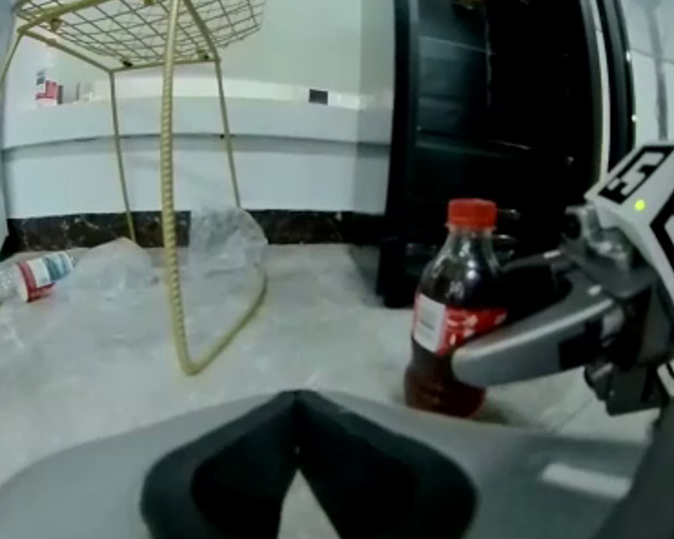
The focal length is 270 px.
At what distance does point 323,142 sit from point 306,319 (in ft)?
1.646

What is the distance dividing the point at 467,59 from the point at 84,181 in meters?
0.938

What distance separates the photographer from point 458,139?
47.0 centimetres

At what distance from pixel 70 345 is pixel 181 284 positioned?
0.675 feet

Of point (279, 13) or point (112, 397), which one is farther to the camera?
point (279, 13)

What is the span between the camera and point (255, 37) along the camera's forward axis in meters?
0.657

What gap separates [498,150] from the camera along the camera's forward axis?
48.4 centimetres

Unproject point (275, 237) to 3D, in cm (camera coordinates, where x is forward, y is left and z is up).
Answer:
(69.4, 15.7, 8.4)

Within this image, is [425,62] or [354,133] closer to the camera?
[425,62]

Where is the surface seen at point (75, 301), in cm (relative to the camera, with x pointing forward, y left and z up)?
(28.9, 37.8, -5.3)

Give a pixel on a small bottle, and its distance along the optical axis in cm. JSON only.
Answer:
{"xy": [33, 277], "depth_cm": 25.4}

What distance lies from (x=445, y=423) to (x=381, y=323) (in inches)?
11.64

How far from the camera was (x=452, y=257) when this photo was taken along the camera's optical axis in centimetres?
16.0

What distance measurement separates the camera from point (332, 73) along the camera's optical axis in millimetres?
773

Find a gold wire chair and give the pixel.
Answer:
(168,6)

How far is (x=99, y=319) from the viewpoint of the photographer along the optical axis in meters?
0.265

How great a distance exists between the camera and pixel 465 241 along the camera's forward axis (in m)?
0.158

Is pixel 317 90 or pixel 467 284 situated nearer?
pixel 467 284

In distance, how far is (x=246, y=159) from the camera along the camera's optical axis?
610 millimetres
